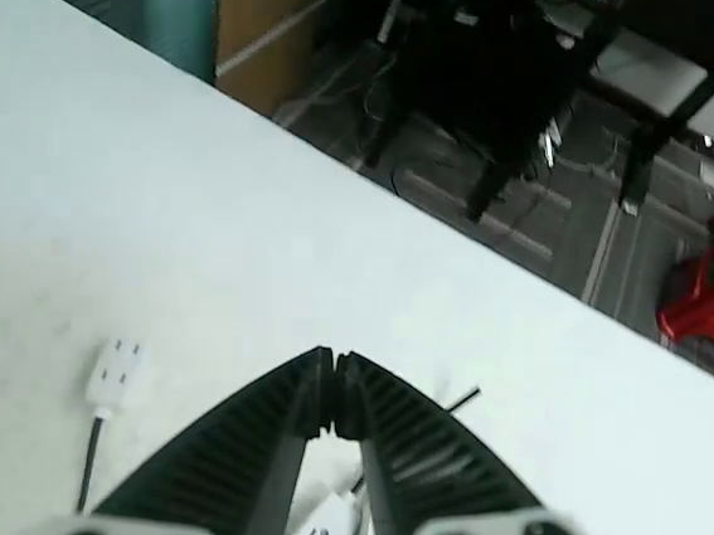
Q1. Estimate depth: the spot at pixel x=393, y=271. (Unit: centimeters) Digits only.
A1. 48.8

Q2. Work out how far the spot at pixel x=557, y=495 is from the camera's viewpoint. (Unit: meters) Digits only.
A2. 0.414

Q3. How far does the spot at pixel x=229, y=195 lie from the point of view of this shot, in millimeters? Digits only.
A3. 488

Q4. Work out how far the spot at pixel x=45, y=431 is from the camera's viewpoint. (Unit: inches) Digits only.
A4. 13.9

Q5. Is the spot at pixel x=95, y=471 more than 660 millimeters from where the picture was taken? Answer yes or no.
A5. No.

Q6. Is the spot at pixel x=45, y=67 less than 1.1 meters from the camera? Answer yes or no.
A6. Yes.

